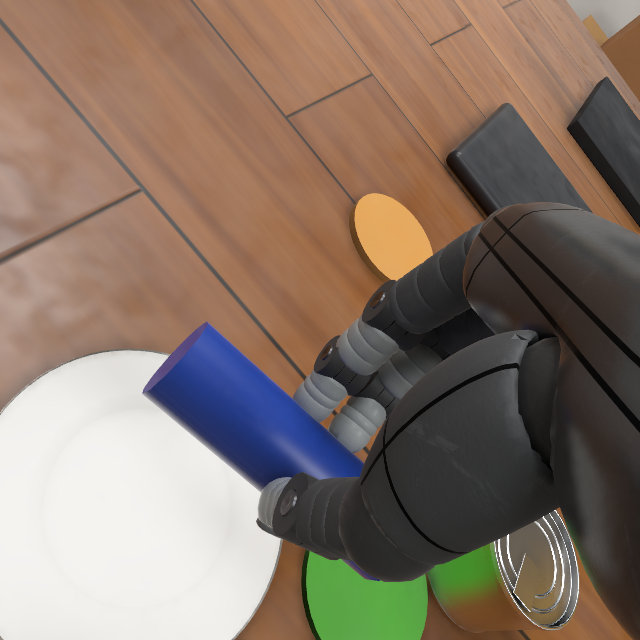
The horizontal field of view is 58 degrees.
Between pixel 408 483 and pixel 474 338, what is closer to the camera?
pixel 408 483

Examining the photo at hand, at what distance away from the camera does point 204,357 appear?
0.137 metres

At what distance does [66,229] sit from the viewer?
269 mm

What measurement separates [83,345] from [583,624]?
35.3cm

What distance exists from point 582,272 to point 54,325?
0.225m

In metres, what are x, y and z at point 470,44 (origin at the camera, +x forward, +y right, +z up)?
(0.670, 0.173, 0.317)

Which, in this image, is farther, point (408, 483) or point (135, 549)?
point (135, 549)

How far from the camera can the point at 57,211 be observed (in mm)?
270

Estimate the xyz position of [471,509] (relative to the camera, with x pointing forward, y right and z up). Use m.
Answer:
(0.079, 0.021, -0.026)

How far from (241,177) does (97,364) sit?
0.519ft

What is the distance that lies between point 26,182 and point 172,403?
182 mm

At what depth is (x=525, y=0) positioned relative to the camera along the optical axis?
881 millimetres

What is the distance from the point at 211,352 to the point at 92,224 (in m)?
0.171

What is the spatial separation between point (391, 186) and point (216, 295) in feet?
0.662

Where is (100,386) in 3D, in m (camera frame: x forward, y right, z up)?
(0.240, -0.091, -0.027)

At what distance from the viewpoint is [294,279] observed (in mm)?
345

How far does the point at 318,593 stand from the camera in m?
0.267

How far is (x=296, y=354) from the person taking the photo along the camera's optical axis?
1.058 ft

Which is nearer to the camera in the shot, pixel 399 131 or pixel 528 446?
pixel 528 446

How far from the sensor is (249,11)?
0.429 metres

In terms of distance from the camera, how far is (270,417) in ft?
0.468

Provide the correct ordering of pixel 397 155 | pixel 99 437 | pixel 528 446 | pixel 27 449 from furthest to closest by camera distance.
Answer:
pixel 397 155 > pixel 99 437 > pixel 27 449 > pixel 528 446

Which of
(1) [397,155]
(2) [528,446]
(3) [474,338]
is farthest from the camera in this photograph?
(1) [397,155]
